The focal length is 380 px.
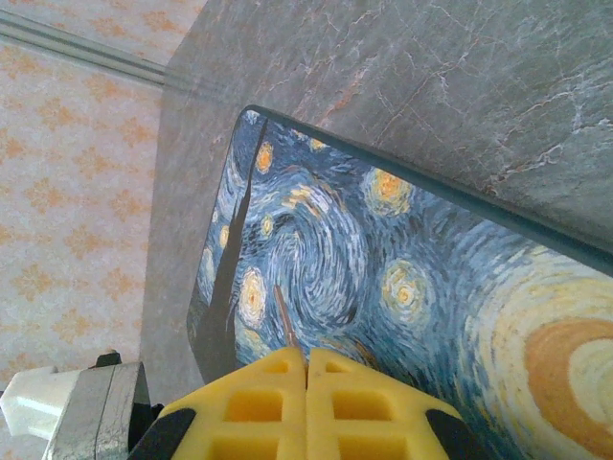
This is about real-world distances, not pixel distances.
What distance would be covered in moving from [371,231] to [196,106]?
17.69 inches

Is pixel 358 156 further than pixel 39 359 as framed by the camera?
No

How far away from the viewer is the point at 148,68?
2.305 feet

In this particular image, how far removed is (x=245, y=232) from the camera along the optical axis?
156mm

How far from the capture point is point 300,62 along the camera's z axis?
282 millimetres

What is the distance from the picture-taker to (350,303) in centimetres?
10.6

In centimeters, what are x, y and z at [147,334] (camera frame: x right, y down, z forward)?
(-25.1, 16.7, 57.5)

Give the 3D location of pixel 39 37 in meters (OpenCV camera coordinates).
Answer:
(-0.445, -0.310, 0.610)

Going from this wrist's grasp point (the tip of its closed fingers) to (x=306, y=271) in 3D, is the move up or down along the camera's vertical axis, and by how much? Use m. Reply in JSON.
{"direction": "up", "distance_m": 0.021}

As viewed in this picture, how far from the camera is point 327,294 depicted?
11.4cm

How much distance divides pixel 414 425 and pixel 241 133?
0.447ft

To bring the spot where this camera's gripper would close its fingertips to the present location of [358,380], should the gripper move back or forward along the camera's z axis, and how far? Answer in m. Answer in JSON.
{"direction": "back", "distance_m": 0.019}

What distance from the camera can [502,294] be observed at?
7.5cm

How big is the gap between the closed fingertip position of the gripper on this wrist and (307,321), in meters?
0.027

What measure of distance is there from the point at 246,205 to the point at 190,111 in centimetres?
41.0

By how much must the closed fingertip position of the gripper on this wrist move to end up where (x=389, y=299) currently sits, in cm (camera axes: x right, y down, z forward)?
(2.0, -1.7, 0.3)

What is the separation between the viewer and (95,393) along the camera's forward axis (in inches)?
5.09

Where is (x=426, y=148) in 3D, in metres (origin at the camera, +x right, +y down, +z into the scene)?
(0.055, -0.037, 0.177)

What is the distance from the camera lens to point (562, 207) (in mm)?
128

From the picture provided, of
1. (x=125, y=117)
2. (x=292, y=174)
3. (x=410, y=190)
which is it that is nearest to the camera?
(x=410, y=190)

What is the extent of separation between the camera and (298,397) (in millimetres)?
69

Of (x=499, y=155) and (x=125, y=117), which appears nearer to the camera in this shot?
(x=499, y=155)

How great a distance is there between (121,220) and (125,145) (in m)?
0.142

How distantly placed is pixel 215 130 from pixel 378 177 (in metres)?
0.354

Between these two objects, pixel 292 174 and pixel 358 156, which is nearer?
pixel 358 156

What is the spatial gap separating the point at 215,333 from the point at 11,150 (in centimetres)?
63.2

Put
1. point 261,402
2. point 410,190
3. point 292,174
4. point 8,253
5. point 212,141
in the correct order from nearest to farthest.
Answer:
point 261,402
point 410,190
point 292,174
point 212,141
point 8,253
